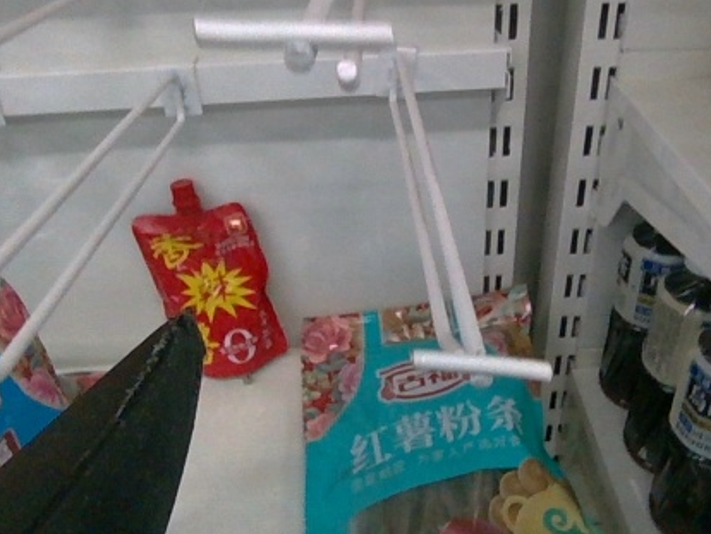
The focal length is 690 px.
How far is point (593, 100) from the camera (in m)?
0.54
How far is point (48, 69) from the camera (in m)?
0.46
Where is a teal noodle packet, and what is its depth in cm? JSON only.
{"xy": [435, 485], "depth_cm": 44.5}
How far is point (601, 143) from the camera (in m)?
0.56
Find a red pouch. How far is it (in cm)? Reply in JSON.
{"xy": [203, 256], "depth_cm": 55.3}
